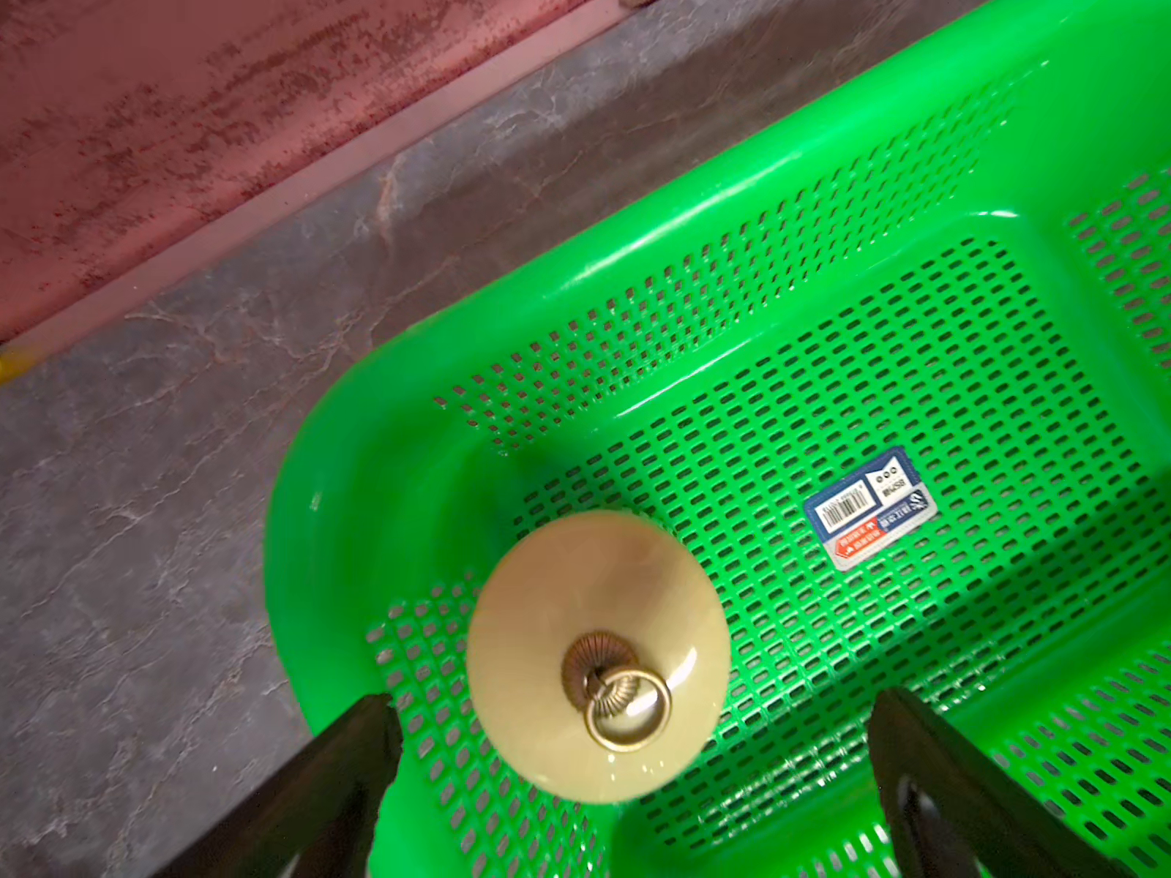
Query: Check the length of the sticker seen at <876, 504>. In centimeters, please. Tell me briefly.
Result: My estimate is 5.5 cm.
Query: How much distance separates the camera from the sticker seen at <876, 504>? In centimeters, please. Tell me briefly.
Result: That's 23.4 cm.
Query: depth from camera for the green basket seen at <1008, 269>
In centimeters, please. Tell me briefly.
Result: 24.6 cm from the camera.
